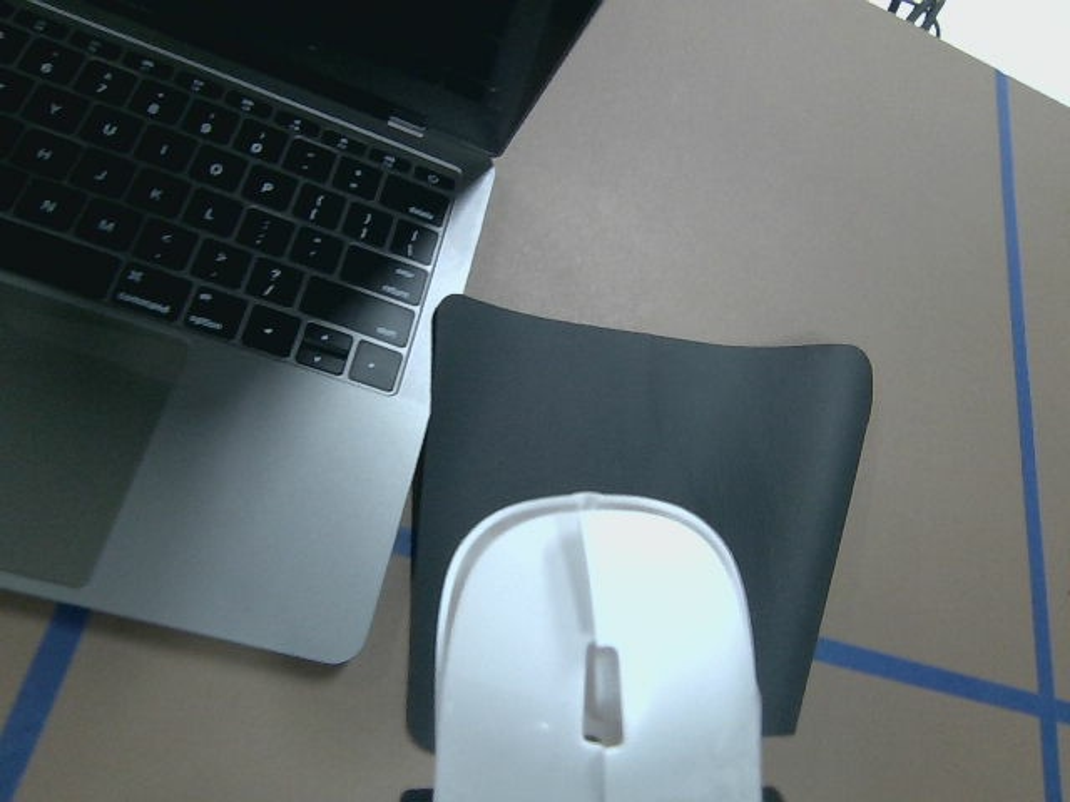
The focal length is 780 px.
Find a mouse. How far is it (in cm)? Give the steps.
Position in the image: (596, 680)
Endpoints: (437, 647), (753, 647)
Apparent span = 753 - 437 = 316 px
Real span ~ 5.9 cm
Depth = focal length * real span / apparent span = 780 * 5.9 / 316 = 14.6 cm
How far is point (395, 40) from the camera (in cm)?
26.7
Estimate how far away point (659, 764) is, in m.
0.131
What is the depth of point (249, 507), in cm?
25.3
